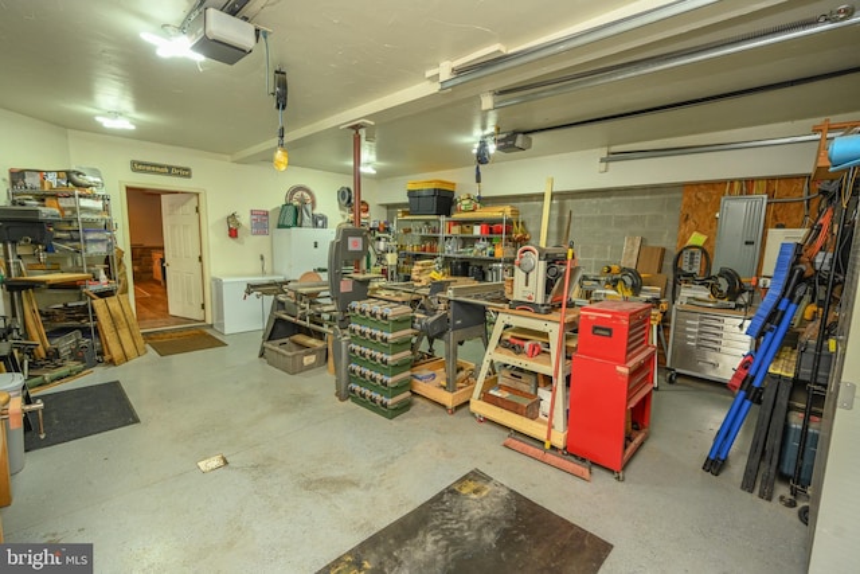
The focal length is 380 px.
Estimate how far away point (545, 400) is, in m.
2.838
